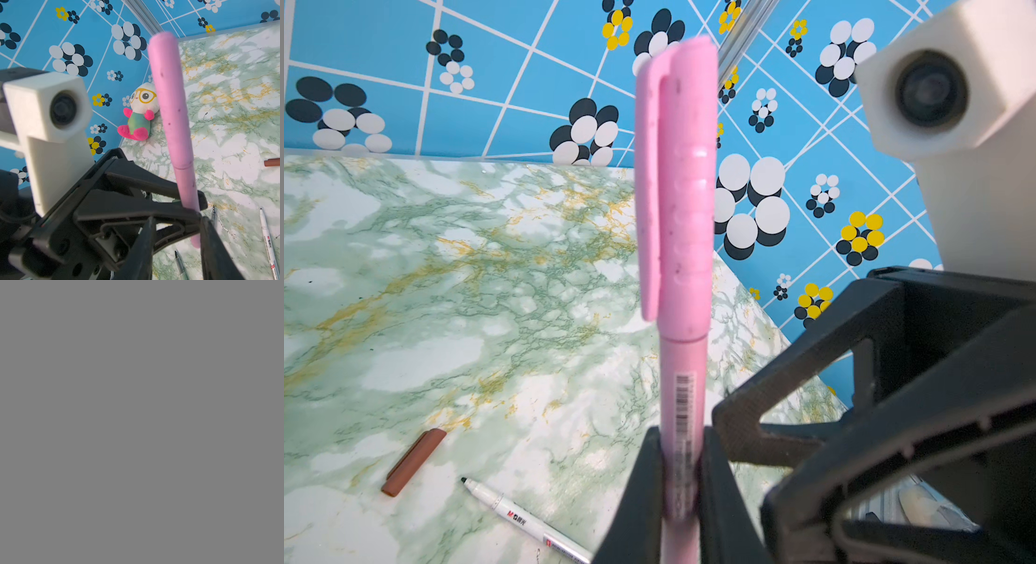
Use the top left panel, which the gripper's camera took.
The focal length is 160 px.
[INFO] the plush toy @ (x=138, y=114) depth from viewpoint: 53 centimetres
[INFO] the spot at pixel (x=48, y=127) camera range: 9 centimetres
[INFO] distance from camera to the spot at pixel (x=13, y=136): 11 centimetres
[INFO] estimated depth of the pink pen cap @ (x=169, y=96): 6 centimetres
[INFO] the spot at pixel (x=13, y=15) camera range: 49 centimetres
